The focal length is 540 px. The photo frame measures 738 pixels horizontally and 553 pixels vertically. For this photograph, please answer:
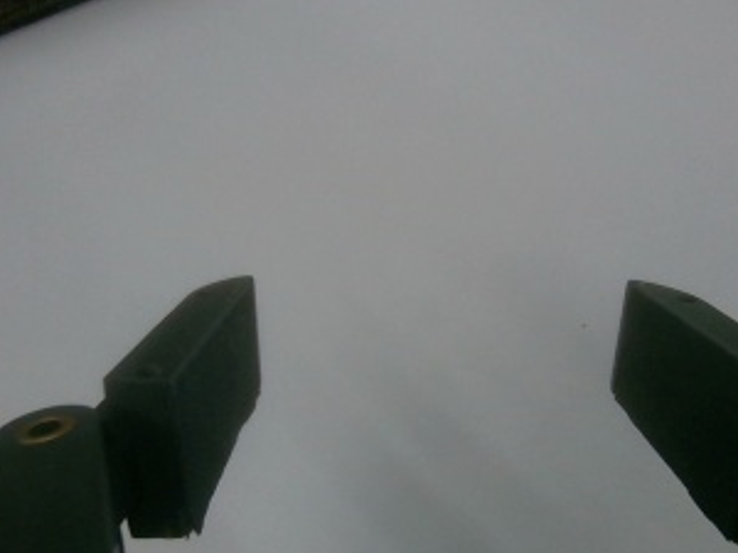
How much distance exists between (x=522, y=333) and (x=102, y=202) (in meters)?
0.200

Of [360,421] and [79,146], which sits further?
[79,146]

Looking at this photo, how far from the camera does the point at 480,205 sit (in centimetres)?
24.0

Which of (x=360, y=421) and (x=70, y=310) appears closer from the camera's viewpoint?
(x=360, y=421)

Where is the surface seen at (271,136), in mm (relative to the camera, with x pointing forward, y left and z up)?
(277, 50, 72)

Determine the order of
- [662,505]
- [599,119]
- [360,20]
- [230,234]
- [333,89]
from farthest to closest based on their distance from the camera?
1. [360,20]
2. [333,89]
3. [599,119]
4. [230,234]
5. [662,505]

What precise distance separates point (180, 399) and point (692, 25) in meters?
0.376

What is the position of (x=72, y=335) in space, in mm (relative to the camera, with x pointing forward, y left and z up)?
(211, 115, -23)

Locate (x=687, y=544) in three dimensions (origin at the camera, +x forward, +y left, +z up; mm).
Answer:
(153, -93, -79)

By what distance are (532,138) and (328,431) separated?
0.175 meters

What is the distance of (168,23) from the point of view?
0.355 m

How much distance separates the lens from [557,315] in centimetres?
20.2

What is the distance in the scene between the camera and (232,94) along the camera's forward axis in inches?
11.89

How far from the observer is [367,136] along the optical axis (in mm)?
273

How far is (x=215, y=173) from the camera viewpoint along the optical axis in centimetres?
26.3

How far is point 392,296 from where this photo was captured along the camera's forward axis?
213 mm

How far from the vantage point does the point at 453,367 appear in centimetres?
19.2

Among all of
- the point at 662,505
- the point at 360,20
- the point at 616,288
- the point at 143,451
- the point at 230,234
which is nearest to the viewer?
the point at 143,451

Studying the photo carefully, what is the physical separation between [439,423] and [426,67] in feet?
0.698

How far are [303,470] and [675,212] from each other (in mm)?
189

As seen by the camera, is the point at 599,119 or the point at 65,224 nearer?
the point at 65,224

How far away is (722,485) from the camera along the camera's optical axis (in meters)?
0.071

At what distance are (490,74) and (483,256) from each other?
0.133m
